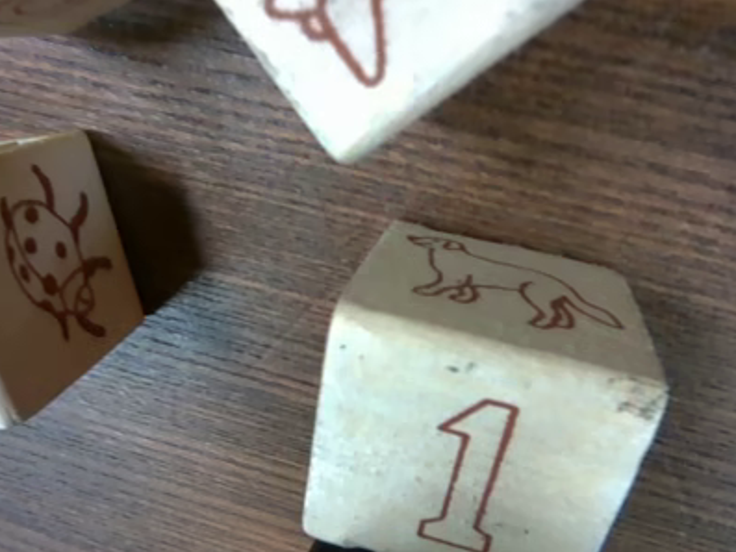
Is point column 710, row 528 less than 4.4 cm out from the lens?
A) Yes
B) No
B) No
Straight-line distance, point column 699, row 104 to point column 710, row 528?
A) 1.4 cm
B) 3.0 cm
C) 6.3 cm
C) 6.3 cm
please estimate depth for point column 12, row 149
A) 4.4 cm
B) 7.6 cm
B) 7.6 cm
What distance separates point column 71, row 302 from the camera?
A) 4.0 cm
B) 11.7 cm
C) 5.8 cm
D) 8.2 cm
D) 8.2 cm
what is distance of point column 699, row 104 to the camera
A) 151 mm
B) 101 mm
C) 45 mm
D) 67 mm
D) 67 mm
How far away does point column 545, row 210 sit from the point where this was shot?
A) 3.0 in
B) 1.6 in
A) 3.0 in
